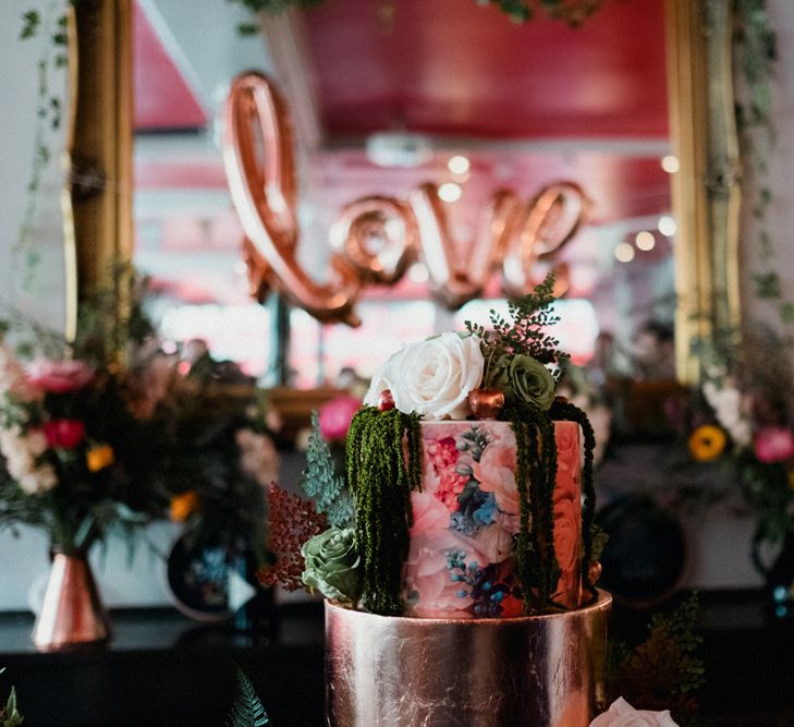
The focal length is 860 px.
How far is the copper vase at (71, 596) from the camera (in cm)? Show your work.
Opposite edges: (60, 553), (60, 650)
Physical size ≈ 19.6 cm
Size in pixels = 650 - 553 = 97 px
Distance from the camera = focal length · physical size / size in pixels = 860 · 19.6 / 97 = 173.8 cm
